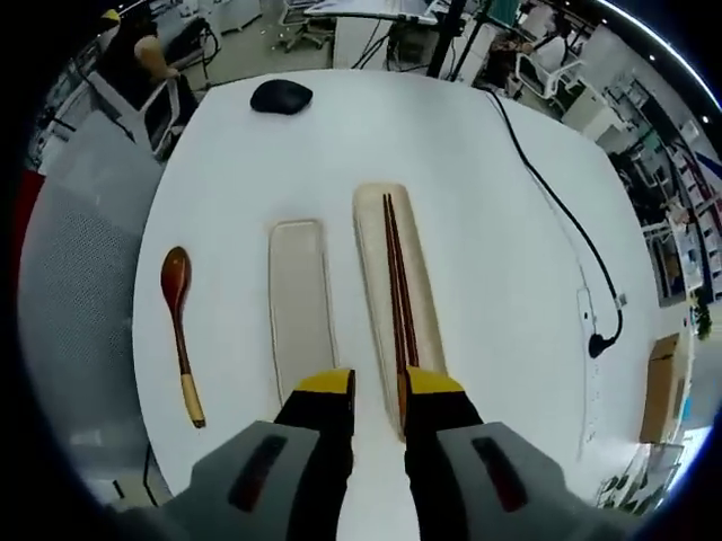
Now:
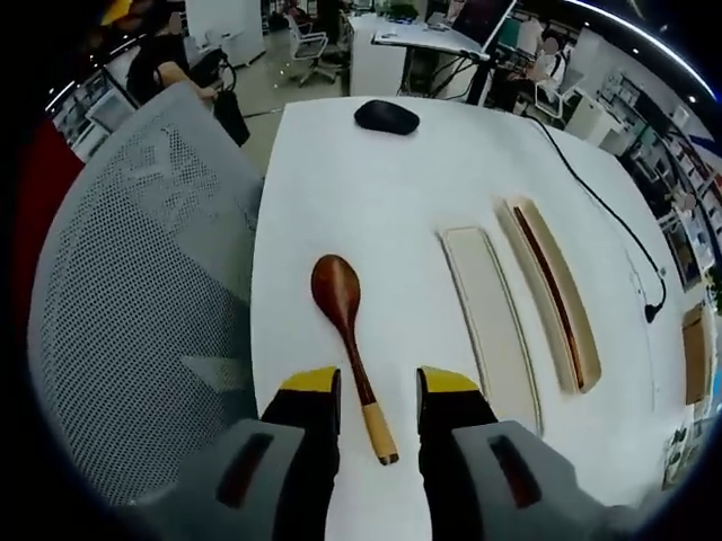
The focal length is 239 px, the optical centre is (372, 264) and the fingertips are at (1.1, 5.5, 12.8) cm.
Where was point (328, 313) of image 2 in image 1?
[167, 299]
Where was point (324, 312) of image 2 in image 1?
[165, 297]
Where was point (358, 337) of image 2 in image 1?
[183, 319]
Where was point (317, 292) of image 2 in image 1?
[163, 280]
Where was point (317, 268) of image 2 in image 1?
[167, 259]
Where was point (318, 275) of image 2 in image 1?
[167, 265]
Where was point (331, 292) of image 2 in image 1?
[172, 281]
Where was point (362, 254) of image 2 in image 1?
[201, 247]
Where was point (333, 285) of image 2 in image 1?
[174, 275]
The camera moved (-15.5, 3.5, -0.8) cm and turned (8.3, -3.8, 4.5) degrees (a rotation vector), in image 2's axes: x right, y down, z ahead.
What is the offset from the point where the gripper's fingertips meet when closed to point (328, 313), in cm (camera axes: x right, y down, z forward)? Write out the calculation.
Same point in image 1: (167, 299)
Lens distortion: too large to triangulate
Estimated depth ≈ 18.4 cm
Right of the camera = (x - centre x) · depth / focal length = (328 - 372) · 18.4 / 239 = -3.4 cm
Down from the camera = (y - centre y) · depth / focal length = (313 - 264) · 18.4 / 239 = 3.8 cm
From the fingertips = (right, down, depth) - fingertips = (-3.4, 3.8, 18.4) - (1.1, 5.5, 12.8) = (-4.5, -1.7, 5.6) cm
Between the fingers? no
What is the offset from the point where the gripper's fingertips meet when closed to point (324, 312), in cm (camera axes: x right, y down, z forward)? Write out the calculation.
Same point in image 1: (165, 297)
Lens distortion: too large to triangulate
Estimated depth ≈ 18.6 cm
Right of the camera ≈ -3.8 cm
Down from the camera ≈ 3.9 cm
From the fingertips = (right, down, depth) - fingertips = (-3.8, 3.9, 18.6) - (1.1, 5.5, 12.8) = (-4.9, -1.6, 5.8) cm
Between the fingers? no
